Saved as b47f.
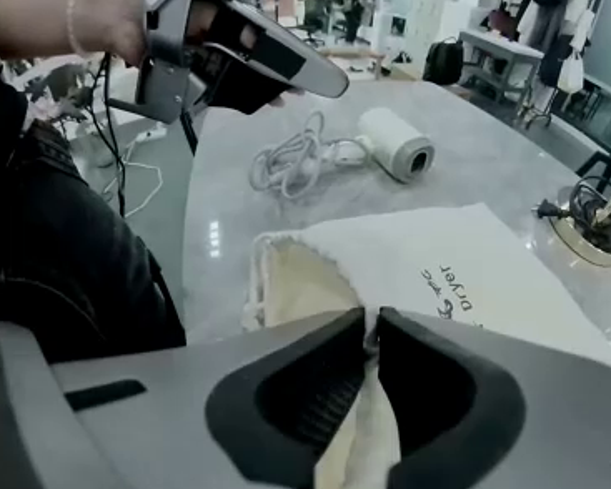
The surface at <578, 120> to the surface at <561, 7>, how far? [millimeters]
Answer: 1386
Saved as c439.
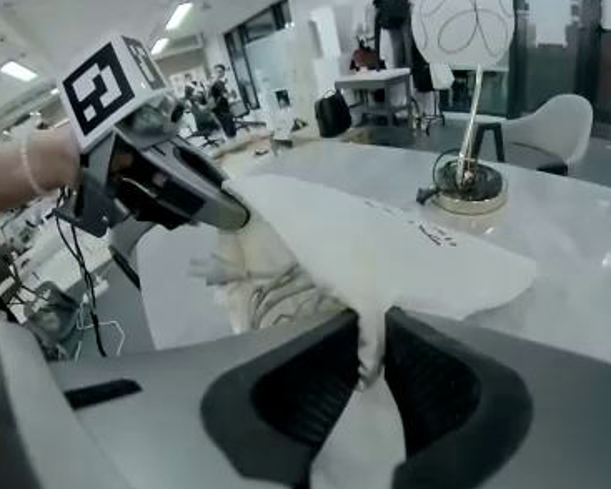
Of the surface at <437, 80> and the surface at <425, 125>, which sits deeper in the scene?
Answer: surface at <425, 125>
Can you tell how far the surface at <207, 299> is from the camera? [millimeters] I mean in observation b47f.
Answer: 264
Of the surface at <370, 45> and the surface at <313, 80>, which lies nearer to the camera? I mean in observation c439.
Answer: surface at <370, 45>
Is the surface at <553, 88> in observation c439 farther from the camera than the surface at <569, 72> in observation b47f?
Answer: Yes.
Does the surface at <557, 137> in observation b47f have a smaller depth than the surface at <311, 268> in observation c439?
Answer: No.
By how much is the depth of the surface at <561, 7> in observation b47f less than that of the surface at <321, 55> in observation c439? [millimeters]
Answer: 2121
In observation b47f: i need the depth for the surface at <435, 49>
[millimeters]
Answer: 1443
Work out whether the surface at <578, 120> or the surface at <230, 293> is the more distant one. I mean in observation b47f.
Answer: surface at <578, 120>
